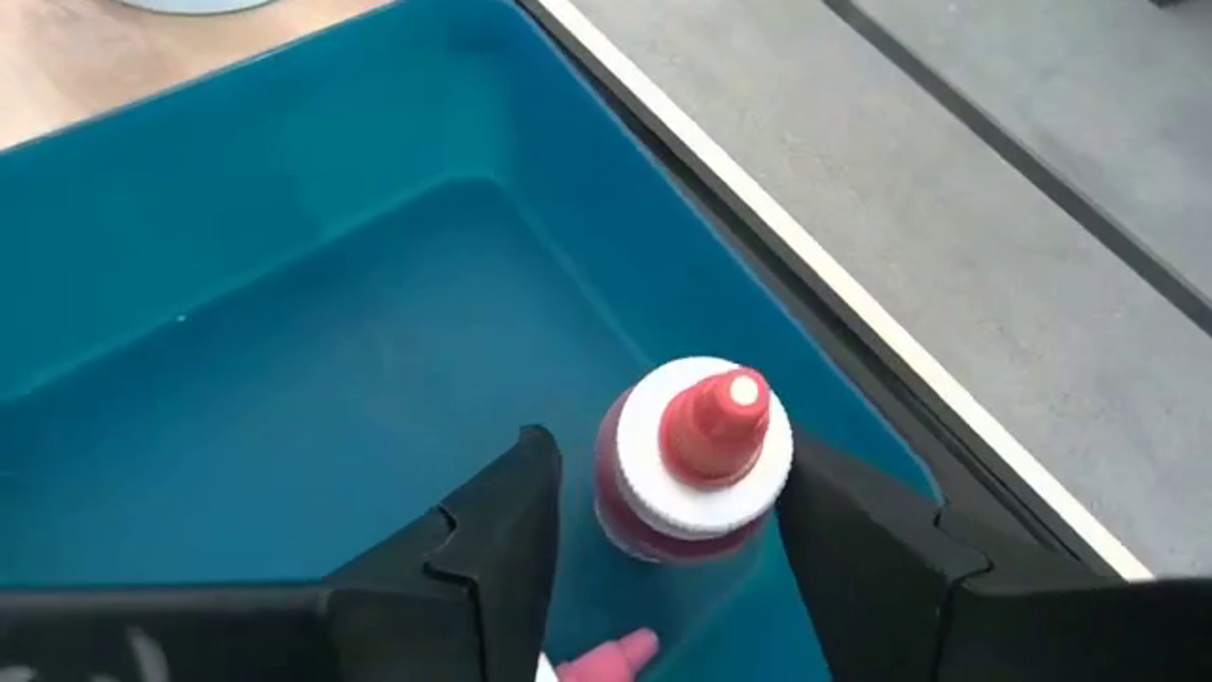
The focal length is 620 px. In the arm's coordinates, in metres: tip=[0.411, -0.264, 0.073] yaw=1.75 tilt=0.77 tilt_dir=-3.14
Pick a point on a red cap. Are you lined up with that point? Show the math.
Red cap: at (716, 415)
Where the gripper would land if it went straight down: (667, 448)
Offset right in the picture ≈ -0.002 m
Offset up in the picture ≈ -0.003 m
Picture right, in the arm's axes = (cos(yaw), sin(yaw)) = (cos(1.75), sin(1.75)) = (-0.178, 0.984)
Picture up, in the arm's axes = (-sin(yaw), cos(yaw)) = (-0.984, -0.178)
Move = offset right · picture right + offset up · picture up = -0.002 · (-0.178, 0.984) + (-0.003) · (-0.984, -0.178) = (0.003, -0.001) m
New position = tip + move = (0.411, -0.264) + (0.003, -0.001) = (0.414, -0.265) m
Distance to move = √(0.003² + (-0.001)²) = 0.003 m
Lined up (within 0.02 m)? 0.003 < 0.02, so yes
